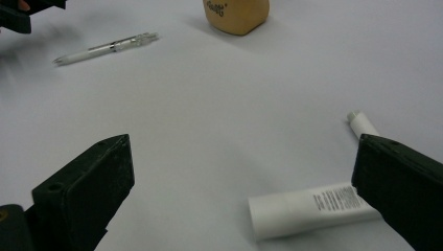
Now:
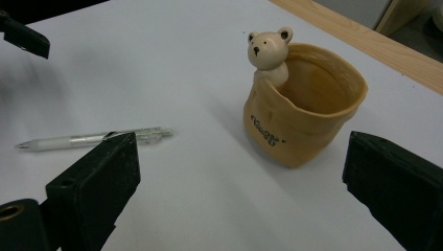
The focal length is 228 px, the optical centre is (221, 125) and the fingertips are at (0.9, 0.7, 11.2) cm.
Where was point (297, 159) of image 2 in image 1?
[244, 22]
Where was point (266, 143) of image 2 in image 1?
[219, 17]
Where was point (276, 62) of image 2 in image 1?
out of view
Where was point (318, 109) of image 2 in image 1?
out of view
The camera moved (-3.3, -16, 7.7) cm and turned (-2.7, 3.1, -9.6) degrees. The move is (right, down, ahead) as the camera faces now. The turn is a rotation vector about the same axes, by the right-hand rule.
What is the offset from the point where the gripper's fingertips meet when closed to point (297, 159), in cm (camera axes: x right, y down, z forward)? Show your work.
Same point in image 1: (244, 22)
Lens distortion: small
With the camera's turn undone = (244, 22) rotated by (2.7, -3.1, 9.6) degrees = (250, 14)
Shift in y = 14 - 159 = -145 px
Pixels from centre = 14 - 125 = -111 px
Depth = (focal length * move down - pixels from centre * move ahead) / shift = (228 * (-16) - (-111) * 7.7) / (-145) = (-3648 - (-854.7)) / (-145) = -2793.3 / (-145) = 19.3 cm
Right of the camera = (x - centre x) * depth / focal length = (297 - 221) * 19.3 / 228 = 6.4 cm
Down from the camera = (y - centre y) * depth / focal length = (159 - 125) * 19.3 / 228 = 2.9 cm
Offset = (right, down, depth) - fingertips = (6.4, 2.9, 19.3) - (0.9, 0.7, 11.2) = (5.5, 2.2, 8.1) cm
Would closing now pinch that exact spot? no
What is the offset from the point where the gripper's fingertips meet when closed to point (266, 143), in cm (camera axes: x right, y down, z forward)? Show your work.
Same point in image 1: (219, 17)
Lens distortion: small
With the camera's turn undone = (219, 17) rotated by (2.7, -3.1, 9.6) degrees = (226, 4)
Shift in y = 4 - 143 = -139 px
Pixels from centre = 4 - 125 = -121 px
Depth = (focal length * move down - pixels from centre * move ahead) / shift = (228 * (-16) - (-121) * 7.7) / (-139) = (-3648 - (-931.7)) / (-139) = -2716.3 / (-139) = 19.5 cm
Right of the camera = (x - centre x) * depth / focal length = (266 - 221) * 19.5 / 228 = 3.8 cm
Down from the camera = (y - centre y) * depth / focal length = (143 - 125) * 19.5 / 228 = 1.5 cm
Offset = (right, down, depth) - fingertips = (3.8, 1.5, 19.5) - (0.9, 0.7, 11.2) = (2.9, 0.8, 8.3) cm
Would closing now pinch that exact spot? no
